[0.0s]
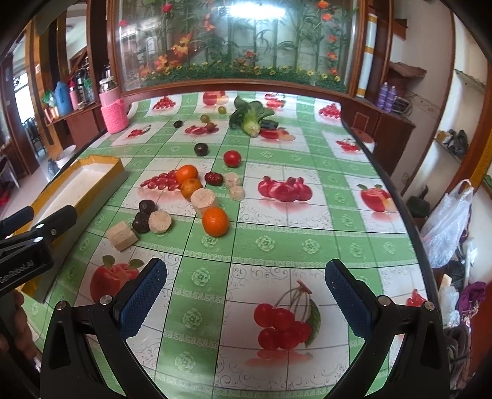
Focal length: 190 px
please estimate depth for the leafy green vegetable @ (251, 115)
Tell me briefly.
Around 40.8 cm.

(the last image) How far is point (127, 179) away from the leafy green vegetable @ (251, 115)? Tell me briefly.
Roughly 30.5 cm in a straight line.

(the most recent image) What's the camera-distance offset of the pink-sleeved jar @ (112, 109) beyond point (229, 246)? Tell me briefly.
The pink-sleeved jar @ (112, 109) is farther by 18.5 cm.

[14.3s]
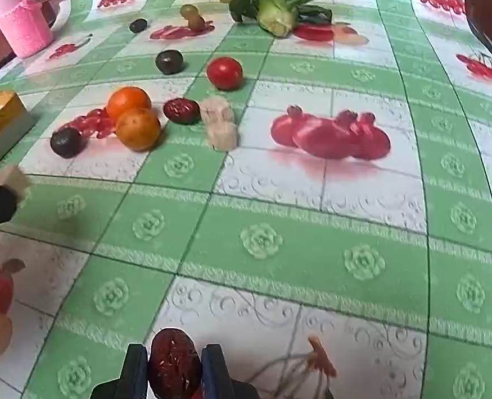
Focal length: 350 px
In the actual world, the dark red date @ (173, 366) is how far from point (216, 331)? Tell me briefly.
~5.0 cm

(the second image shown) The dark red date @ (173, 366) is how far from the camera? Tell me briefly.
10.6 cm or so.

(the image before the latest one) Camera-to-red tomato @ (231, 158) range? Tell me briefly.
Close to 31.4 cm.

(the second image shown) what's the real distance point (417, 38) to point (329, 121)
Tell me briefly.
Roughly 25.2 cm.

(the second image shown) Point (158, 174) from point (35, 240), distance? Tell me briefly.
Just about 9.8 cm.

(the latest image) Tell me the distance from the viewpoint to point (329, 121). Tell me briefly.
That's 25.6 cm.

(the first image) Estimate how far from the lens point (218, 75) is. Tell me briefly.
Close to 108.0 cm.

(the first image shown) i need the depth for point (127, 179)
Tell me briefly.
Around 30.6 cm.

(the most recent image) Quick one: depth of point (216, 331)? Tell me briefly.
The depth is 15.4 cm.

